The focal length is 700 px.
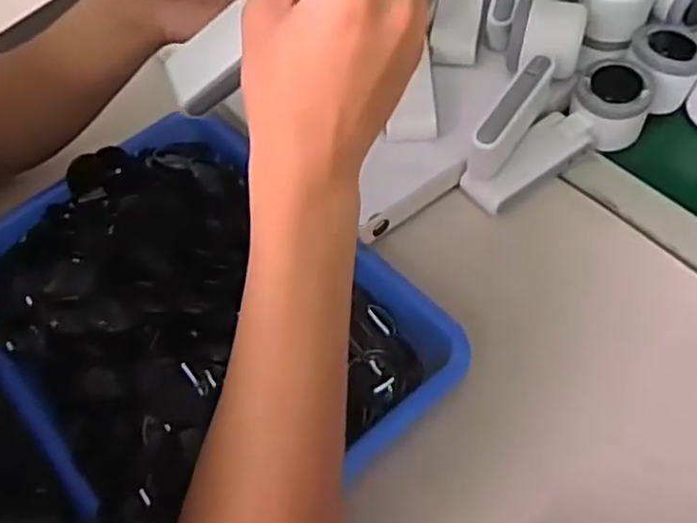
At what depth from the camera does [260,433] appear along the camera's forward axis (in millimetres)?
313

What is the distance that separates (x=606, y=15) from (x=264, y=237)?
40.8cm

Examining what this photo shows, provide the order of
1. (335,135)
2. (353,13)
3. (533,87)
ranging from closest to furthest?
1. (353,13)
2. (335,135)
3. (533,87)

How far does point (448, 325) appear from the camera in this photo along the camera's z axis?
1.537ft

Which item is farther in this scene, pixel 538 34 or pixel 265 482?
pixel 538 34

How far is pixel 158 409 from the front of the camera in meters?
0.449

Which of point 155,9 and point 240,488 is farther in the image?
point 155,9

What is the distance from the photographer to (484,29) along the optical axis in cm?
59.5

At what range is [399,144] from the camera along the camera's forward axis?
21.06 inches

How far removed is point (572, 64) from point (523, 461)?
1.022 feet

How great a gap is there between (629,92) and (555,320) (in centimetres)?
19.7

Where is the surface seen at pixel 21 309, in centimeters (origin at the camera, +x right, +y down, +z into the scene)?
(-24.4, 3.6, 51.3)

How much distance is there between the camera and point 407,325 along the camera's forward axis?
18.69 inches

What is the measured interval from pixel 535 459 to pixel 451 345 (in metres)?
0.086

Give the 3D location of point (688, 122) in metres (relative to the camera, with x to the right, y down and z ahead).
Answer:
(0.291, -0.120, 0.612)

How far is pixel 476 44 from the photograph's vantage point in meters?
0.588

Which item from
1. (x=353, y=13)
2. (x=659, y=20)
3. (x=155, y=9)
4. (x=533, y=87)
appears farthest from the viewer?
(x=659, y=20)

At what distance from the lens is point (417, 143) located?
53.7 cm

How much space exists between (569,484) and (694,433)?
0.289 ft

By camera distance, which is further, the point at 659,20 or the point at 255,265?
the point at 659,20

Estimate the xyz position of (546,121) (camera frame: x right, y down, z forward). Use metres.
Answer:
(0.156, -0.112, 0.560)

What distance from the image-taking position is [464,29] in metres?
0.594

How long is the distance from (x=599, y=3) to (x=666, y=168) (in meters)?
0.165
